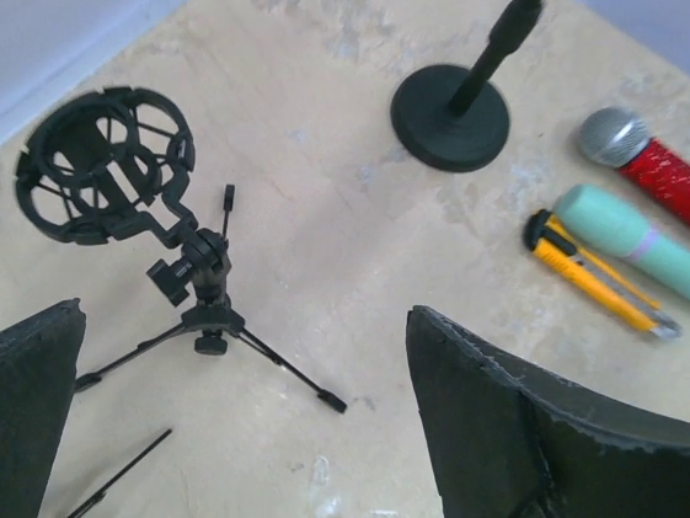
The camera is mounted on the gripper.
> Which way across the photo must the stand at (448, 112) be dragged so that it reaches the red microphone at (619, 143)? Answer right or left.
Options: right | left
right
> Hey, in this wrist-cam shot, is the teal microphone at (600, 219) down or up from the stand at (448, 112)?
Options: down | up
down
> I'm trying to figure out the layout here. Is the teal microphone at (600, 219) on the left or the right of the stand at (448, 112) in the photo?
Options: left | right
right
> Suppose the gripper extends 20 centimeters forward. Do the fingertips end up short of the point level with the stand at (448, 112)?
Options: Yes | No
Yes
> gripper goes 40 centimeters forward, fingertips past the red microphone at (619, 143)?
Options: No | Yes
Yes
